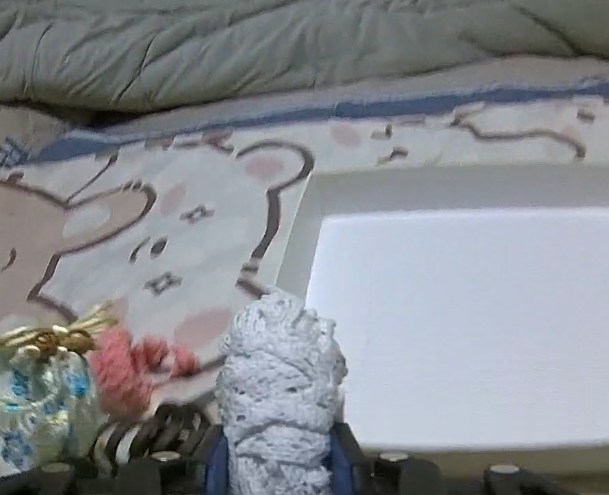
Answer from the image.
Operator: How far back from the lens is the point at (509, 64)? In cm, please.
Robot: 71.9 centimeters
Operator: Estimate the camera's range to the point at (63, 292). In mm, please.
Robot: 470 millimeters
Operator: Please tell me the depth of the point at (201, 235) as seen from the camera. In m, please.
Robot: 0.489 meters
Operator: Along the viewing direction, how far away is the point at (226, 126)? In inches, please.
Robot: 25.5 inches
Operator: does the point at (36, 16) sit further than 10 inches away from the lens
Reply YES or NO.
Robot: YES
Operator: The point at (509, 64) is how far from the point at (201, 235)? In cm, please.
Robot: 55.6 centimeters
